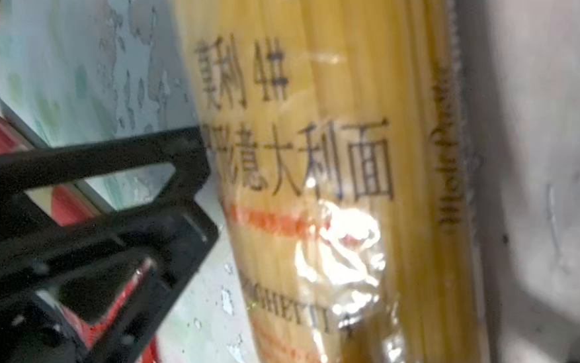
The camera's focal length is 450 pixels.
Operator: Give me the range from the camera to the spot at 34,215. Give it in millimetres.
Robot: 164
Operator: Camera distance of the spot at 343,61? Give it in millimetres.
Robot: 75
Operator: How much distance separates the camera from the spot at 390,159? Give it in millimetres.
Robot: 77
Operator: Say whether the spot at 275,120 is located less than 200 millimetres from the camera that shot this.
Robot: yes
